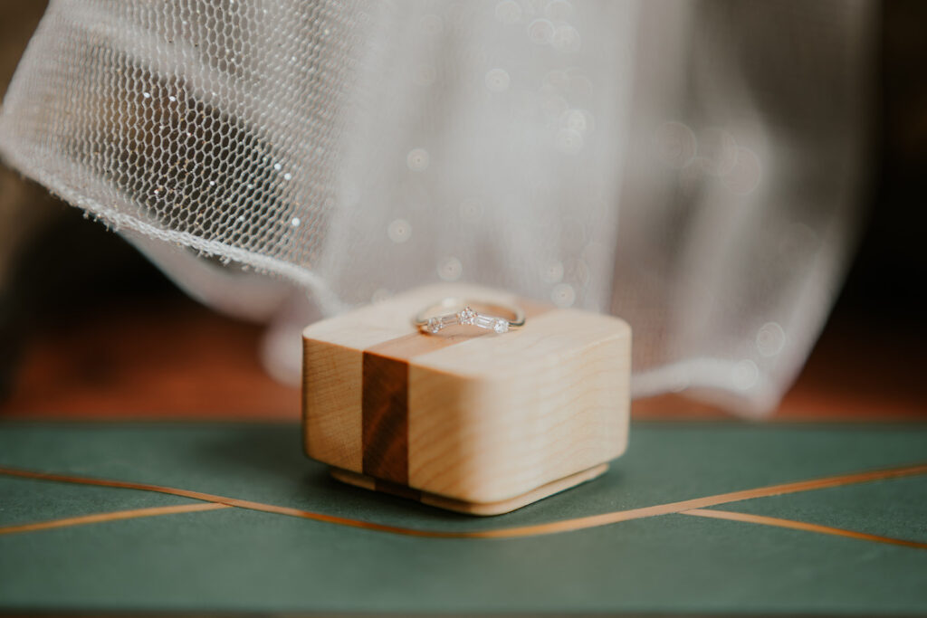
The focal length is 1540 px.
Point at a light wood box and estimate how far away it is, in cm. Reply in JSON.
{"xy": [466, 401], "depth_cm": 26.0}
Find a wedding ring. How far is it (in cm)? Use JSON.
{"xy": [469, 316], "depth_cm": 28.4}
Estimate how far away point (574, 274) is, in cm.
34.3
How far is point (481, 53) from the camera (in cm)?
33.8
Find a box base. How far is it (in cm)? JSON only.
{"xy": [468, 505], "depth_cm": 27.1}
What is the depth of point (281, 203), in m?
0.301
